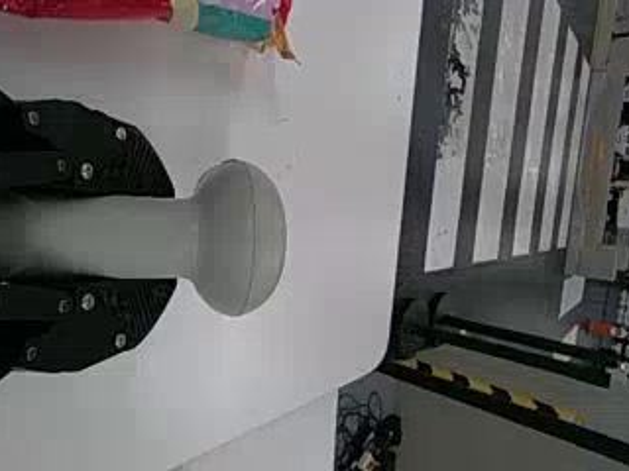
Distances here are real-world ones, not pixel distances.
Going straight from the spot at pixel column 500, row 152 to the spot at pixel column 270, row 303 covers 3.07 metres.
The camera sees the spot at pixel column 449, row 44 at a depth of 2.21 metres.
The spot at pixel column 270, row 303 appears at a camera distance of 0.36 metres.
The distance from the camera to the spot at pixel column 559, row 99 is 4.19 metres.
From the viewpoint of this photo, the spot at pixel column 466, row 116 is 2.51 metres away.
Looking through the camera, the spot at pixel column 500, row 152 is about 3.04 metres away.
